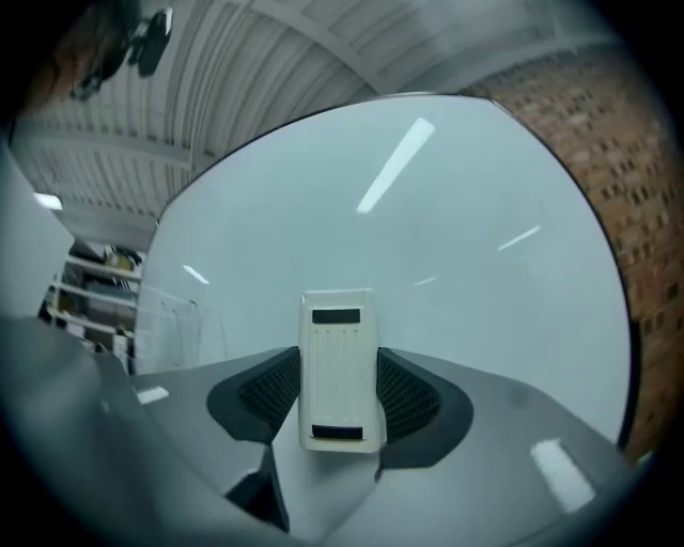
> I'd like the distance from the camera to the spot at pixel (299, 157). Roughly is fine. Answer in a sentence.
The depth of the spot at pixel (299, 157) is 9 in.
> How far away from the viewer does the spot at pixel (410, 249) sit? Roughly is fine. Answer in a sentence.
The spot at pixel (410, 249) sits 5 in from the camera.
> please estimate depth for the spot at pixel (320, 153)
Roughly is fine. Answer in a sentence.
From where the picture was taken, the spot at pixel (320, 153) is about 9 in away.
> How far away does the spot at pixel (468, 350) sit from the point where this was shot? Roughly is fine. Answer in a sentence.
The distance from the camera to the spot at pixel (468, 350) is 4 in.
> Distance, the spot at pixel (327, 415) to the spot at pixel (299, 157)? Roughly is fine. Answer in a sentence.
The actual distance between the spot at pixel (327, 415) and the spot at pixel (299, 157) is close to 13 in.
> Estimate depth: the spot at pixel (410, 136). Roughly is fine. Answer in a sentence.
The spot at pixel (410, 136) sits 8 in from the camera.
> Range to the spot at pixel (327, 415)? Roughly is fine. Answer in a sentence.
The spot at pixel (327, 415) appears at a camera distance of 3 in.
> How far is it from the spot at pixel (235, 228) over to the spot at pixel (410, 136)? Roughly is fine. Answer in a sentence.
The segment joining the spot at pixel (235, 228) and the spot at pixel (410, 136) has a length of 12 in.
